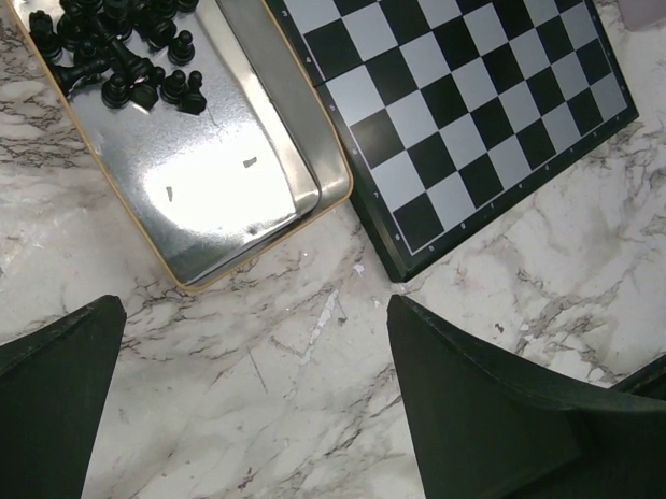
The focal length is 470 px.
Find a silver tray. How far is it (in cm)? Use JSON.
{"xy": [226, 175], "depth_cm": 28.9}
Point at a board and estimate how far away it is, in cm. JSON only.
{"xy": [467, 79], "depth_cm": 33.7}
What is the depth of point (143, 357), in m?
0.271
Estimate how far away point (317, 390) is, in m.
0.307
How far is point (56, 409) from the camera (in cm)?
10.2
